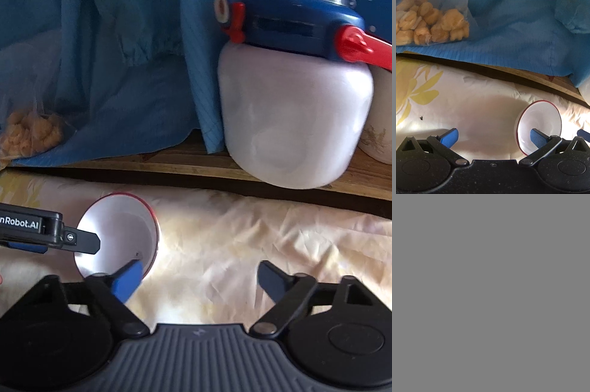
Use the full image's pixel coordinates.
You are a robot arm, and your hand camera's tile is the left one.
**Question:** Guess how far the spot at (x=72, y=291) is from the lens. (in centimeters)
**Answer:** Around 7.6 cm

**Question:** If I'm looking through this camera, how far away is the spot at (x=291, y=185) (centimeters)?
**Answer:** Around 15.3 cm

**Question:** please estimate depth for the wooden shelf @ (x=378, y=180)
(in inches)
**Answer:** Around 6.0 in

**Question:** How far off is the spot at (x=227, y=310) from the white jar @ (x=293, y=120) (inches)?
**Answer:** Around 5.8 in

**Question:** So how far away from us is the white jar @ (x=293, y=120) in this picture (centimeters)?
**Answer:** Around 11.5 cm

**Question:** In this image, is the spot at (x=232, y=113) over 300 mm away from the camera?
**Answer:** No

